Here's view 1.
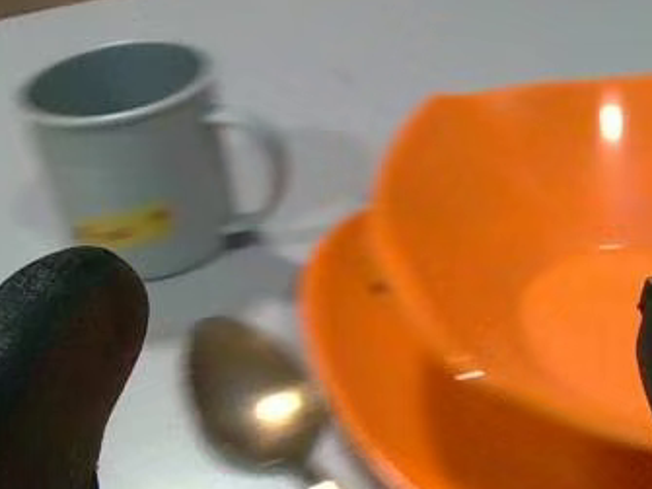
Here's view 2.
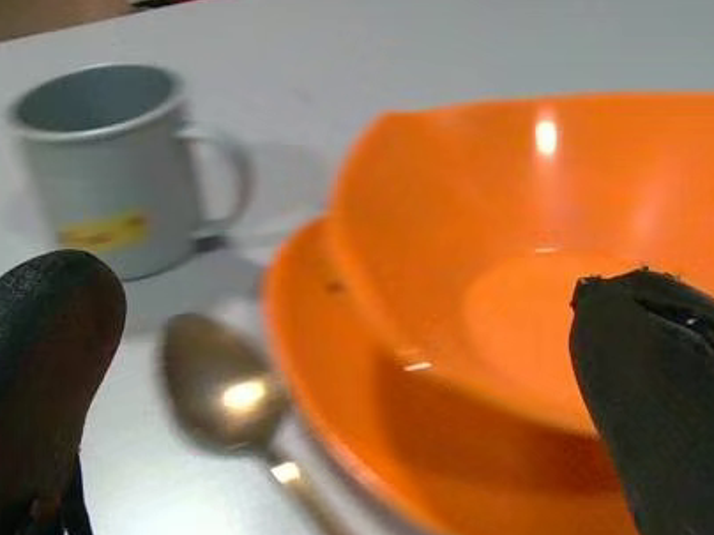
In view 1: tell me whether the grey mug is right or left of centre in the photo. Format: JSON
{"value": "left"}

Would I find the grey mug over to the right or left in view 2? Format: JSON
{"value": "left"}

